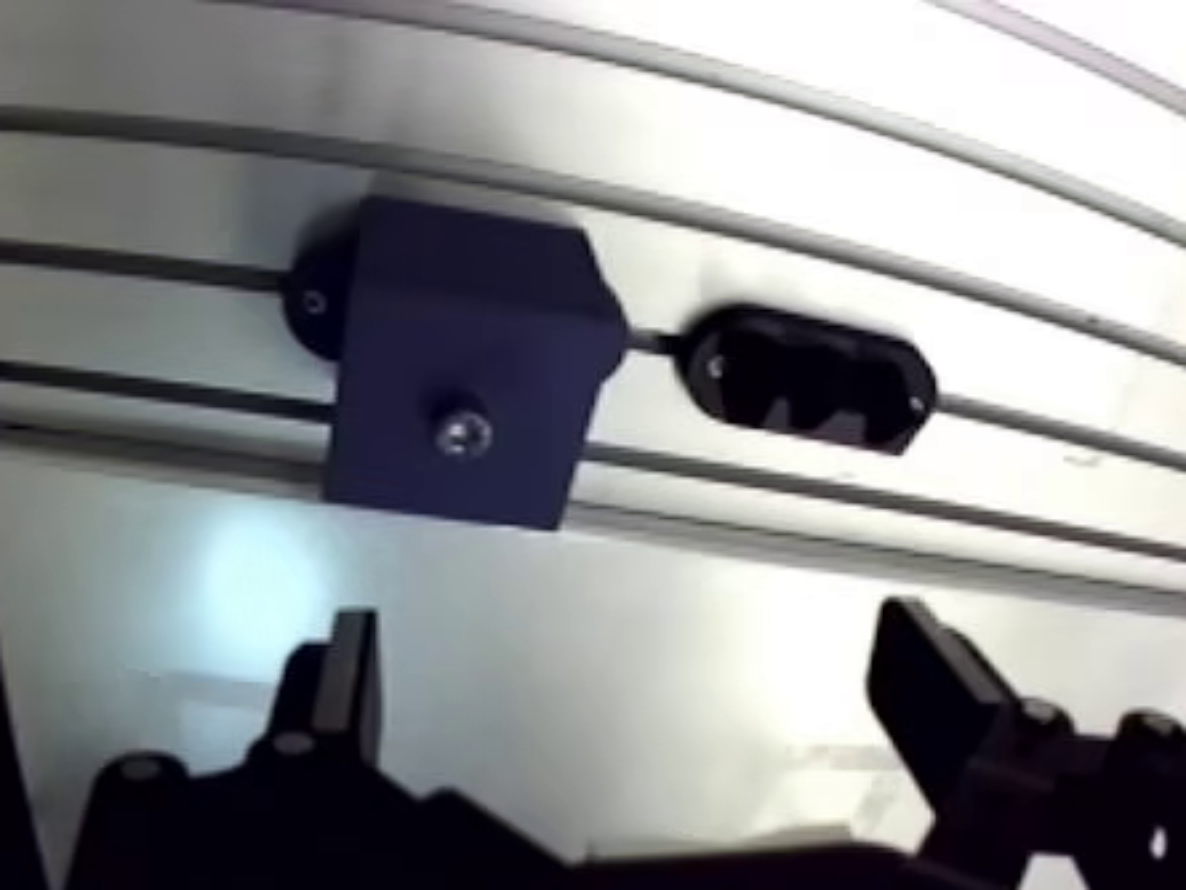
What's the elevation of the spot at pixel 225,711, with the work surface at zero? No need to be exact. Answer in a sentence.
Measured up from the work surface, the spot at pixel 225,711 is at 0 in.
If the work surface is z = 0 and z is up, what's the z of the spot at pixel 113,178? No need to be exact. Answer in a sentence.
Measured up from the work surface, the spot at pixel 113,178 is at 0 in.
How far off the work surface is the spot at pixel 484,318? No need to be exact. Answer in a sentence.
Measured up from the work surface, the spot at pixel 484,318 is at 3 in.
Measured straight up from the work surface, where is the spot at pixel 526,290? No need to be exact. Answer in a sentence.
The spot at pixel 526,290 is 2 in above the work surface.
